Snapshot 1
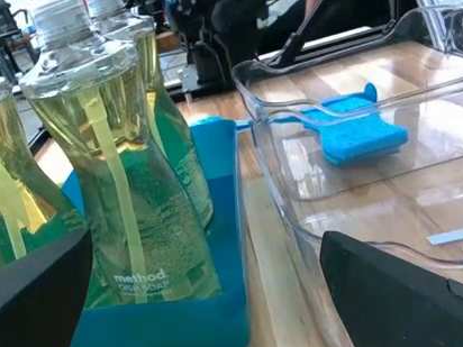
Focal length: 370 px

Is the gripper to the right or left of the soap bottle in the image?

right

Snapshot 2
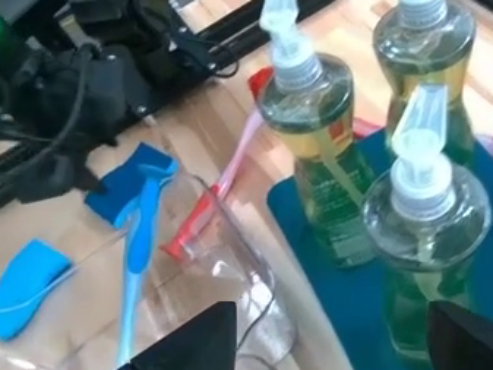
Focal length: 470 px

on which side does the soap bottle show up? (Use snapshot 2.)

right

